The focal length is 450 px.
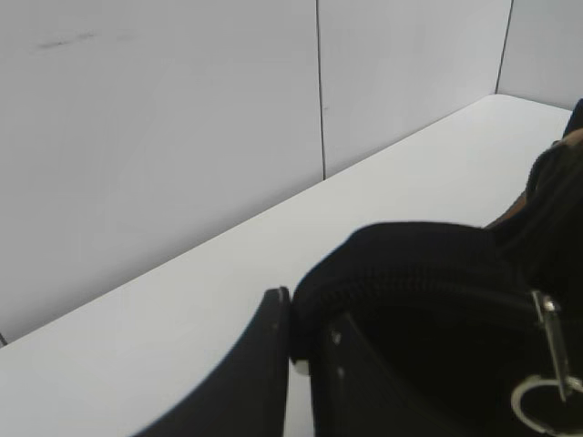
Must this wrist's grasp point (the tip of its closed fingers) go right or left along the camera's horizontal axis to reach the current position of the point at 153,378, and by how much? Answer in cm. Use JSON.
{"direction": "left", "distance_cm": 10.5}

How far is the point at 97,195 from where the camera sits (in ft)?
1.29

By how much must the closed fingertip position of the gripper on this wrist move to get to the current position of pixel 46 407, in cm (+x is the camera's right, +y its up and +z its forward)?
(-17.8, -11.4, 20.2)

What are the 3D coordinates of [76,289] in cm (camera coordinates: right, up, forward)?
(-19.7, -7.9, 41.5)

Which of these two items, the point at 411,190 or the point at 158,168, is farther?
the point at 411,190

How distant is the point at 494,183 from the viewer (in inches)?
20.85

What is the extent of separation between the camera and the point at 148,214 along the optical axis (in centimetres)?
43.1

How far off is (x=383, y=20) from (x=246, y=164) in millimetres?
239

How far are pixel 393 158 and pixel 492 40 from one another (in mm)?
283

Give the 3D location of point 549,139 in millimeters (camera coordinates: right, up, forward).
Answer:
(349, 86, 611)

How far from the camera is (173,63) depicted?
1.273ft

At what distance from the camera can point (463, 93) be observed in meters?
0.71

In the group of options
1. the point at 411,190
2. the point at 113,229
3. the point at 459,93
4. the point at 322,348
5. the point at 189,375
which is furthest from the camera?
the point at 459,93

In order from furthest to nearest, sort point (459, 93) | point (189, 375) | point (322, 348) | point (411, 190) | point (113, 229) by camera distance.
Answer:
point (459, 93) > point (411, 190) > point (113, 229) > point (189, 375) > point (322, 348)

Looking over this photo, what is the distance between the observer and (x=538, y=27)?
68.3cm

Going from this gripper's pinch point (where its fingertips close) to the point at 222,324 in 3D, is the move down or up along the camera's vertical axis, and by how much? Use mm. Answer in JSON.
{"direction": "down", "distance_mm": 70}

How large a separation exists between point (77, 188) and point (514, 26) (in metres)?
0.68

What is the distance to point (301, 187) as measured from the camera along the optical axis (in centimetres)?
55.6

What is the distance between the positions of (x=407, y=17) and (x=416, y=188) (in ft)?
0.69

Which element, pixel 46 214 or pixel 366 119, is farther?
pixel 366 119

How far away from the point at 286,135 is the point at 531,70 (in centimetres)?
46.0

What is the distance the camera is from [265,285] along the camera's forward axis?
1.350 feet

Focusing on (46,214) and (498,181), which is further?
(498,181)

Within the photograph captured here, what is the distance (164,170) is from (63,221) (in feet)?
0.32

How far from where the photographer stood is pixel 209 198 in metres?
0.47

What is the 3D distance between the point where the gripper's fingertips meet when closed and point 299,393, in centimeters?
22.3

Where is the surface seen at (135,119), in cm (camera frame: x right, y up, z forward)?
(-13.4, 7.2, 38.6)
